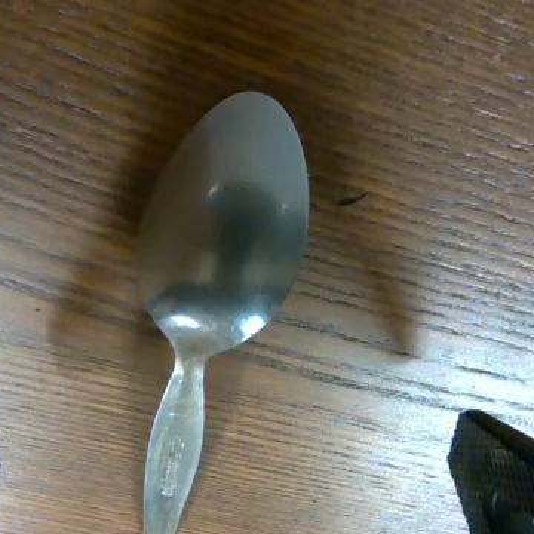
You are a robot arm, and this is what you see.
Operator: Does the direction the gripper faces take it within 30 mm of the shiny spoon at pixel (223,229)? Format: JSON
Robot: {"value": false}
